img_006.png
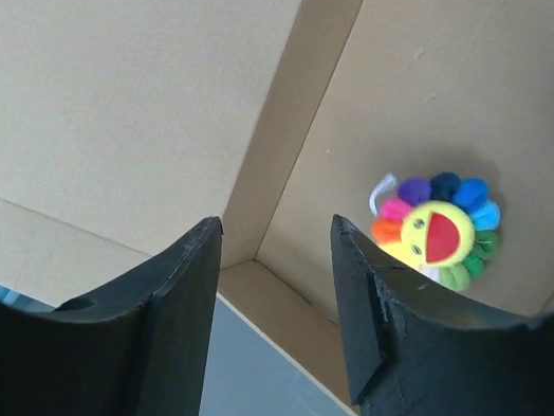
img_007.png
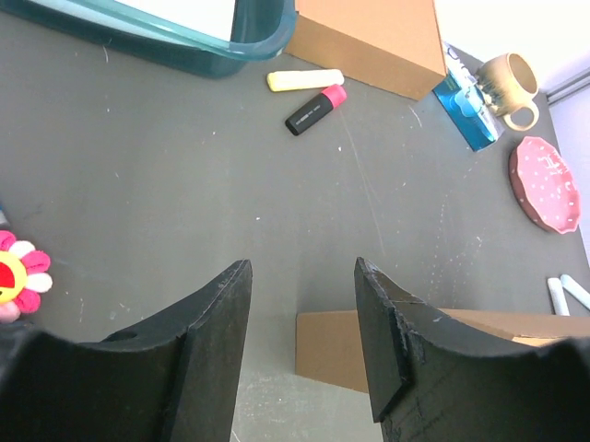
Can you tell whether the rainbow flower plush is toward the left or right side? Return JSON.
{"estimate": "left"}
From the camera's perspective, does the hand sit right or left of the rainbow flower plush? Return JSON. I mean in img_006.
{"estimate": "left"}
